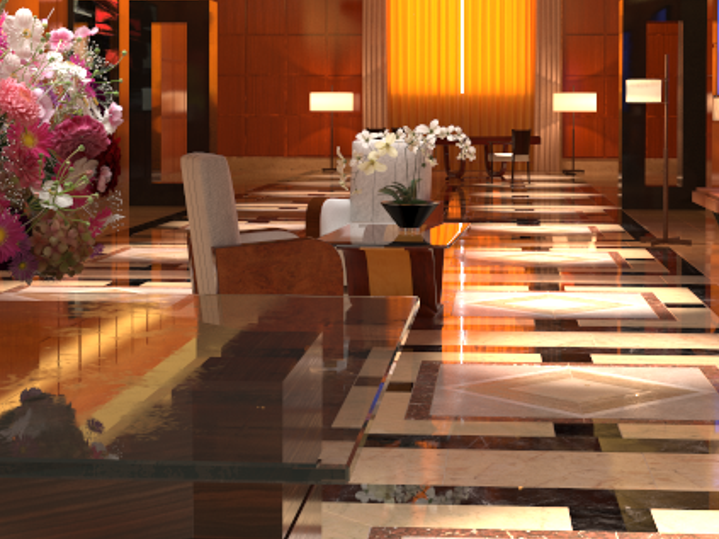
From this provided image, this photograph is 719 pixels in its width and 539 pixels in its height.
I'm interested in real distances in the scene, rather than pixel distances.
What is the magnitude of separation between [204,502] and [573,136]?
2677 centimetres

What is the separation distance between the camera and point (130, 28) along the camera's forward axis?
18073mm

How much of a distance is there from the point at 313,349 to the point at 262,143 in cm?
2732

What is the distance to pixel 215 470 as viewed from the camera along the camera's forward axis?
5.85ft

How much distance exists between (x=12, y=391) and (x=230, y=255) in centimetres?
424

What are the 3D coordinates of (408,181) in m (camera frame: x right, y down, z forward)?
(0.32, -0.58, 9.82)

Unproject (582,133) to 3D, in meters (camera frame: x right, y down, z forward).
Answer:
(4.34, -2.65, 29.14)

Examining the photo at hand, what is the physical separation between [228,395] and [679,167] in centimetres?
1633

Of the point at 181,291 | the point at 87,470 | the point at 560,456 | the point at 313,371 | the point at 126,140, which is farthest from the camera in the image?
the point at 126,140

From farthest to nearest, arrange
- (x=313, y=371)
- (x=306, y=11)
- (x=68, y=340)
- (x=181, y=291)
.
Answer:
(x=306, y=11) → (x=181, y=291) → (x=68, y=340) → (x=313, y=371)

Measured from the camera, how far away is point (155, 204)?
1827 cm

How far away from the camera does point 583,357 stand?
7114mm

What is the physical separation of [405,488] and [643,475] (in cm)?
78

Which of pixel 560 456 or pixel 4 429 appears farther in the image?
pixel 560 456

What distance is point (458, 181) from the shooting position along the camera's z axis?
25.0 m

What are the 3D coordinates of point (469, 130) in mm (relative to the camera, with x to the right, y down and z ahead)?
(2161, -2726, 29294)

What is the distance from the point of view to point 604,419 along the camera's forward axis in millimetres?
5715

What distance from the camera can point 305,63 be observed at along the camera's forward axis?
29.5 metres

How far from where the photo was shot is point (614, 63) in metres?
28.9

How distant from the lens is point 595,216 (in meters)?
16.6

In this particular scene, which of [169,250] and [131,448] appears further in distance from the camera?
[169,250]

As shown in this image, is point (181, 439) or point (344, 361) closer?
point (181, 439)

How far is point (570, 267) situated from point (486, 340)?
3672 millimetres
